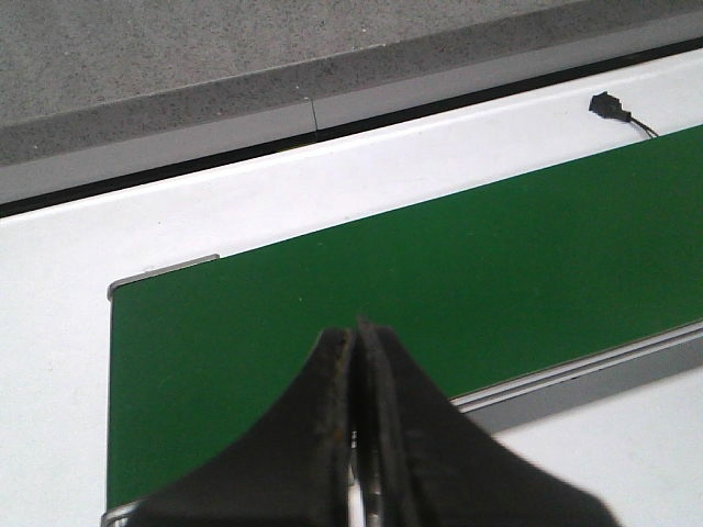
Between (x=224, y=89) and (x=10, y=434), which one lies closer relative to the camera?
(x=10, y=434)

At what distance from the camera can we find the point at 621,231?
363 mm

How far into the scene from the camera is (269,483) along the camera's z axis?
0.061 m

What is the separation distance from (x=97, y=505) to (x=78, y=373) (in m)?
0.103

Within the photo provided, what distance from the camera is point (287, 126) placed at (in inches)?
21.85

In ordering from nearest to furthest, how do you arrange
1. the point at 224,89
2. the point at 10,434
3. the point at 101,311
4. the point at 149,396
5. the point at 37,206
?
the point at 149,396 < the point at 10,434 < the point at 101,311 < the point at 224,89 < the point at 37,206

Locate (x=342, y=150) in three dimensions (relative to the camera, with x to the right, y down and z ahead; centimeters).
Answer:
(-1.1, -9.1, 55.6)

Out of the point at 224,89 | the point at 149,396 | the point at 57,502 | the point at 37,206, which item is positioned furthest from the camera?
the point at 37,206

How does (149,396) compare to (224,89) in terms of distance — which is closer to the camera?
(149,396)

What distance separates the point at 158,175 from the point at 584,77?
468 mm

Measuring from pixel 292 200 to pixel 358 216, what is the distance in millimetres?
69

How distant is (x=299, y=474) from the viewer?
6.3 centimetres

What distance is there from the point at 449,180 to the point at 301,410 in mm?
449

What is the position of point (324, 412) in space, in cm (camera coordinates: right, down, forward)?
(-0.4, 2.6, 8.0)

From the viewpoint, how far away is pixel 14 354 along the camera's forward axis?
1.405 ft

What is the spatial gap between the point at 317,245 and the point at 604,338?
19.2 centimetres

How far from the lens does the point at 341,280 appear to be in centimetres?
36.2

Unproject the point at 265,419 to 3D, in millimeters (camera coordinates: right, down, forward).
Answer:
(-13, 26, 78)

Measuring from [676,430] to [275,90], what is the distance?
1.366ft

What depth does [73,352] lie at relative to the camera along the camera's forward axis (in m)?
0.424

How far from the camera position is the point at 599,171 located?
1.317 ft

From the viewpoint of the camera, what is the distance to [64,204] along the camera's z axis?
54.2 cm

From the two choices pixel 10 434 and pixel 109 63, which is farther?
pixel 109 63
